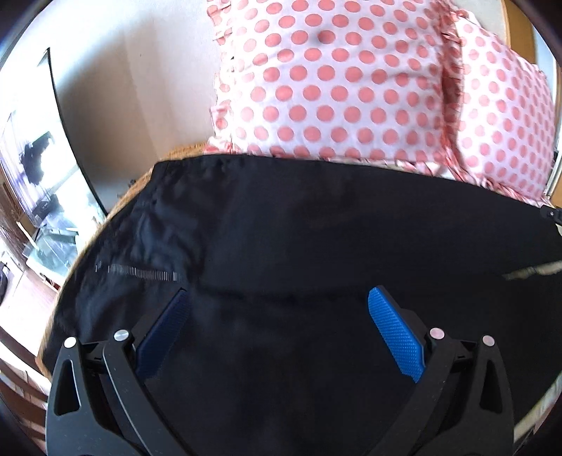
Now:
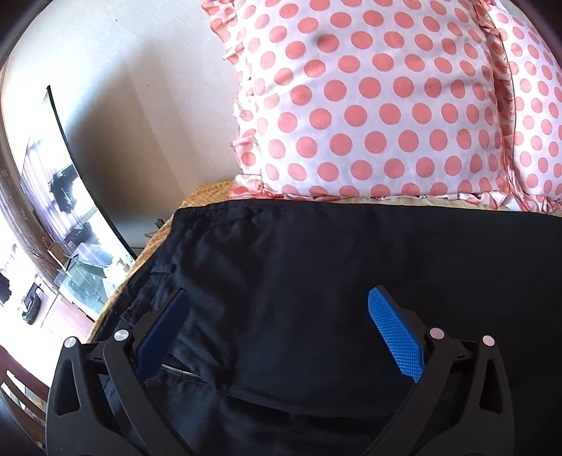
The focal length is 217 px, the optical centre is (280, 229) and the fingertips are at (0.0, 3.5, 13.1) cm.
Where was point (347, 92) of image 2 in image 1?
[307, 75]
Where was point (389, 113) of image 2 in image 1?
[338, 93]
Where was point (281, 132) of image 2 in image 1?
[252, 101]
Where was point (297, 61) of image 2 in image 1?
[273, 49]
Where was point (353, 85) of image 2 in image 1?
[313, 70]
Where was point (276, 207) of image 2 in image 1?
[242, 158]
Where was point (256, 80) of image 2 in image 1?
[238, 60]
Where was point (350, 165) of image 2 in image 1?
[304, 129]
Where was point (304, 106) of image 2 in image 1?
[273, 83]
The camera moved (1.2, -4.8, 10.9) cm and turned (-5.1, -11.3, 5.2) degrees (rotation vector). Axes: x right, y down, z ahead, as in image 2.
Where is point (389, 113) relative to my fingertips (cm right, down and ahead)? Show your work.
Match in image 1: (338, 93)
Lens distortion: too large to triangulate
Depth ≈ 20.7 cm
Right of the camera ≈ 13.0 cm
Down from the camera ≈ -13.8 cm
Offset = (right, down, depth) - fingertips = (13.0, -13.8, 20.7) - (0.0, 3.5, 13.1) = (13.0, -17.3, 7.6) cm
Between the fingers? no
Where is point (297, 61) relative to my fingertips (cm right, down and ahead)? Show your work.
Match in image 1: (273, 49)
Lens distortion: too large to triangulate
Depth ≈ 20.8 cm
Right of the camera ≈ 2.2 cm
Down from the camera ≈ -20.8 cm
Offset = (right, down, depth) - fingertips = (2.2, -20.8, 20.8) - (0.0, 3.5, 13.1) = (2.2, -24.3, 7.7) cm
Between the fingers? no
